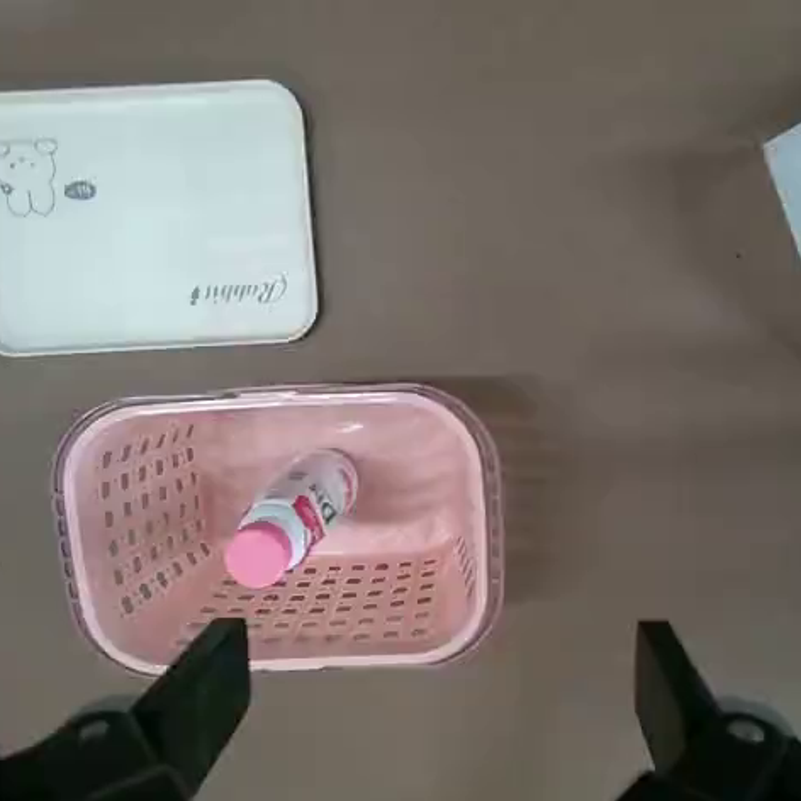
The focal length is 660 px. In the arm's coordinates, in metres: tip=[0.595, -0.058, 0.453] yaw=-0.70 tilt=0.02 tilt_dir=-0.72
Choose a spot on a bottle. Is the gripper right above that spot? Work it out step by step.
Bottle: at (292, 516)
Going straight down, the gripper lands at: (468, 440)
Offset right in the picture ≈ -0.120 m
Offset up in the picture ≈ -0.053 m
Picture right, in the arm's axes = (cos(yaw), sin(yaw)) = (cos(-0.70), sin(-0.70)) = (0.765, -0.644)
Picture up, in the arm's axes = (-sin(yaw), cos(yaw)) = (0.644, 0.765)
Move = offset right · picture right + offset up · picture up = -0.120 · (0.765, -0.644) + (-0.053) · (0.644, 0.765) = (-0.126, 0.037) m
New position = tip + move = (0.595, -0.058) + (-0.126, 0.037) = (0.469, -0.021) m
Length of the move = √((-0.126)² + 0.037²) = 0.131 m
Lined up (within 0.02 m)? 0.131 ≥ 0.02, so no
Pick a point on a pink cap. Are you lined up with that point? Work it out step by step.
Pink cap: at (258, 552)
Going straight down, the gripper lands at: (468, 440)
Offset right in the picture ≈ -0.133 m
Offset up in the picture ≈ -0.067 m
Picture right, in the arm's axes = (cos(yaw), sin(yaw)) = (cos(-0.70), sin(-0.70)) = (0.765, -0.644)
Picture up, in the arm's axes = (-sin(yaw), cos(yaw)) = (0.644, 0.765)
Move = offset right · picture right + offset up · picture up = -0.133 · (0.765, -0.644) + (-0.067) · (0.644, 0.765) = (-0.145, 0.034) m
New position = tip + move = (0.595, -0.058) + (-0.145, 0.034) = (0.450, -0.024) m
Length of the move = √((-0.145)² + 0.034²) = 0.149 m
Lined up (within 0.02 m)? 0.149 ≥ 0.02, so no
